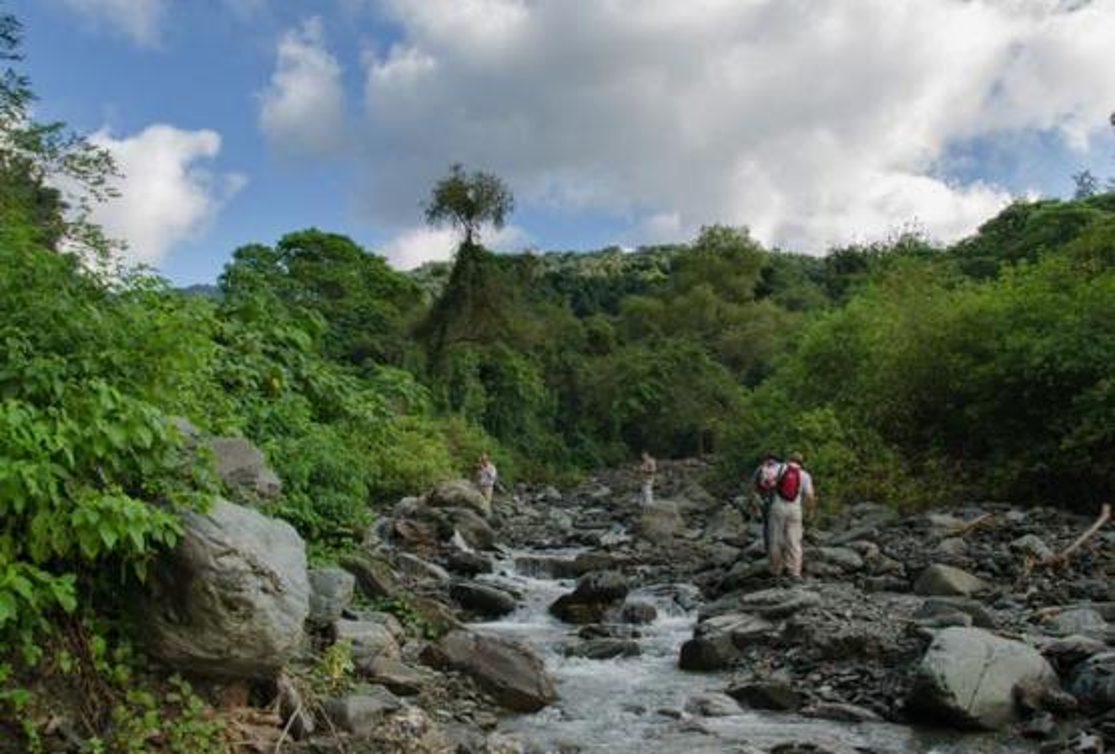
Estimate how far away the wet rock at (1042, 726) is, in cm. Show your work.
Edge pixels: (1022, 726), (1057, 726)
True size ≈ 29.0 cm
Size in the image = 1057 - 1022 = 35 px
Focal length ≈ 970 px
Depth = focal length * true size / size in the image = 970 * 29.0 / 35 = 803.7 cm
